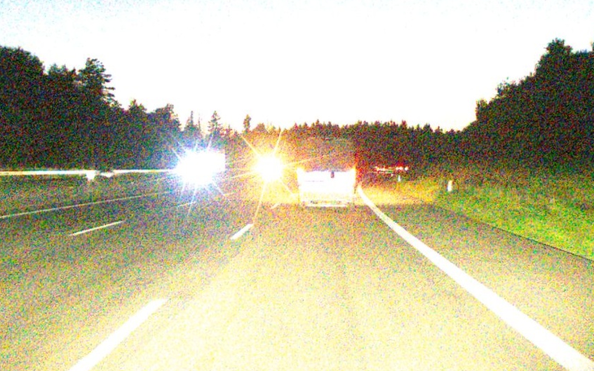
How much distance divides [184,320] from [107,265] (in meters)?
6.53

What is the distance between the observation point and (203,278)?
15.9 metres

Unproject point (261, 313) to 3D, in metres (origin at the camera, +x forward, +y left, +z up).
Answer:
(12.07, 0.37, -1.29)

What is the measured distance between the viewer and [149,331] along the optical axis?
10.7m

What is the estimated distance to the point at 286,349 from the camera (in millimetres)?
9779

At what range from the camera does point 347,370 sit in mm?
8681

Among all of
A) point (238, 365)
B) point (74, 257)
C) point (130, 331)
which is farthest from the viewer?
point (74, 257)

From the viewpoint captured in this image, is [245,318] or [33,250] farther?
[33,250]

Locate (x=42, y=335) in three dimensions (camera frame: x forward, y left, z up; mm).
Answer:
(10370, 2303, -1298)

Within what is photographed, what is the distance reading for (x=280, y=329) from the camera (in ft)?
36.1

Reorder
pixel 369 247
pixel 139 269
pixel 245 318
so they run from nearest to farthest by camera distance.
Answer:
pixel 245 318 < pixel 139 269 < pixel 369 247

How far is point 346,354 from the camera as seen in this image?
9591 millimetres

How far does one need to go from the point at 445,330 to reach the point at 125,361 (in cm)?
340

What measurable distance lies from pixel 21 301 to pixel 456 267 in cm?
768

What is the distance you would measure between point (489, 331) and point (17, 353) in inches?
174

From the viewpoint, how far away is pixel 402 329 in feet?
35.7

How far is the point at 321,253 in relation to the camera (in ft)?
67.9

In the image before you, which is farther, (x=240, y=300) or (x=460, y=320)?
(x=240, y=300)

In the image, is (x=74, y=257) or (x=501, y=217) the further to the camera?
(x=501, y=217)

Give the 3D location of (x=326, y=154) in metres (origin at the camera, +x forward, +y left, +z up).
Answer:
(37.91, -0.98, 0.98)

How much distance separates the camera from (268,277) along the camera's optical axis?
16.1 metres

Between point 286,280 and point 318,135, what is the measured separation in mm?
22591

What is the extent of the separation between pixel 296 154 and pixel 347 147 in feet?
5.73
